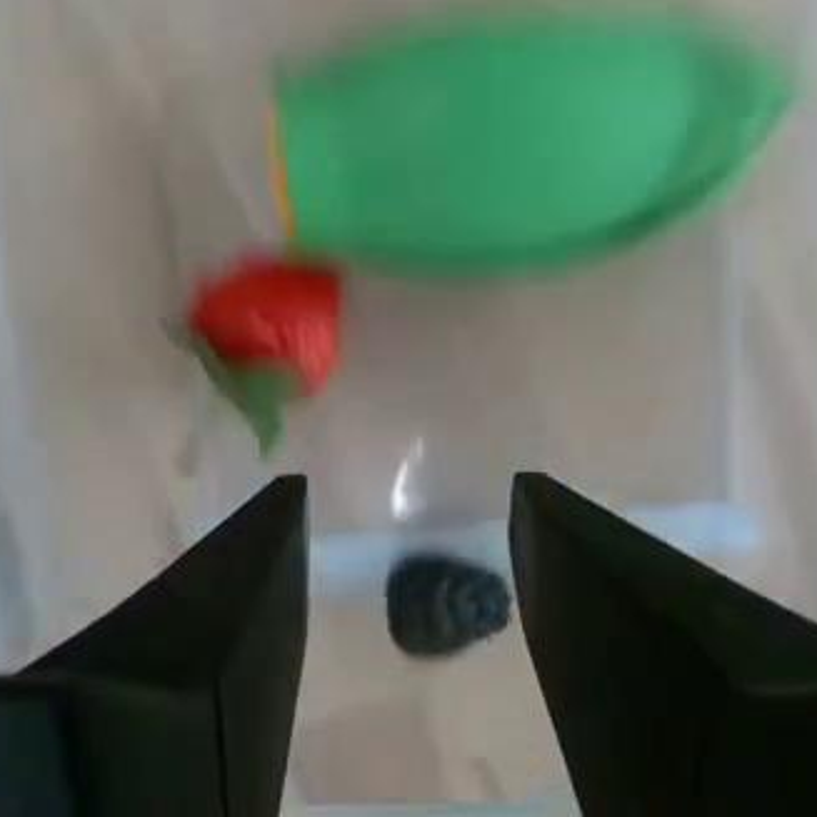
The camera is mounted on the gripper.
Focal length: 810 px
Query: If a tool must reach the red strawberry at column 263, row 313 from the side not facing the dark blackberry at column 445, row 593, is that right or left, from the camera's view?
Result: left
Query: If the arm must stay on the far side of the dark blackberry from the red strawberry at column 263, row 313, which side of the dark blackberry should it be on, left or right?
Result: right
